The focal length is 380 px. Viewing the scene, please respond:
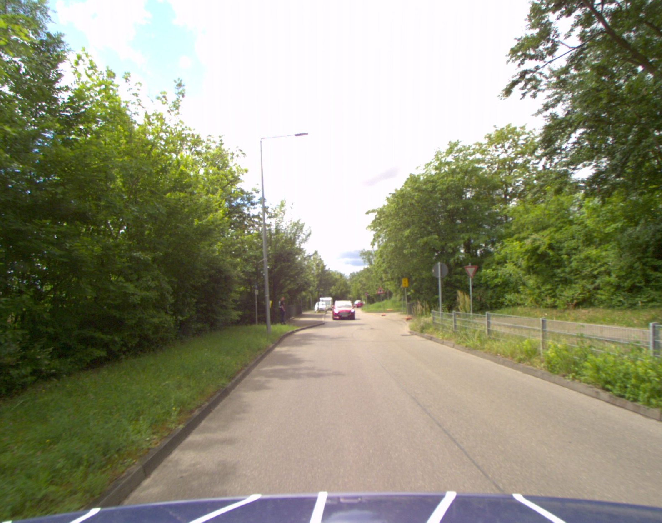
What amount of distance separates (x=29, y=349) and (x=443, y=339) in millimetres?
11030

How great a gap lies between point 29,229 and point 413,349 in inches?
394

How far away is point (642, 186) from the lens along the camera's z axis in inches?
592

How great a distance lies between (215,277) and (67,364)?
727 centimetres

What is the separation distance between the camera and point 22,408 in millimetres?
4797

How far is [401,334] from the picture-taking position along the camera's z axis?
17.3m

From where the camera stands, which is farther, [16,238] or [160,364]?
[160,364]

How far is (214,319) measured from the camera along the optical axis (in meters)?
15.0

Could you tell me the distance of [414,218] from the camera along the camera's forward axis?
3343 cm

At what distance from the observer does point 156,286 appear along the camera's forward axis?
8.92 metres

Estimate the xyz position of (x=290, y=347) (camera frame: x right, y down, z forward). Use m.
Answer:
(-1.47, 3.10, 13.30)

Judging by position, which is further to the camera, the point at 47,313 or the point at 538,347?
the point at 538,347

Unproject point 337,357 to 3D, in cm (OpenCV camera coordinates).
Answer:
(19, 278, 1069)

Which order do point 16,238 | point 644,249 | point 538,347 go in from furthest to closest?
point 644,249 > point 538,347 > point 16,238

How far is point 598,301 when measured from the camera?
16.3 meters

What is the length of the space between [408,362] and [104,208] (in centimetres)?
759

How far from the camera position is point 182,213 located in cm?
1098

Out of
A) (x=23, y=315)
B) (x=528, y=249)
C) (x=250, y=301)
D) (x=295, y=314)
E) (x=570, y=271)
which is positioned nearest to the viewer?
(x=23, y=315)

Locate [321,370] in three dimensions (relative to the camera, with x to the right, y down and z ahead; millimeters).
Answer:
(-239, 2580, 8713)

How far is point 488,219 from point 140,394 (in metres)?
26.5

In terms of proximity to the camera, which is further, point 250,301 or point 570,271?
point 250,301

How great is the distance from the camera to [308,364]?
9761 millimetres

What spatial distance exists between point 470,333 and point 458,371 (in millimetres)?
2798
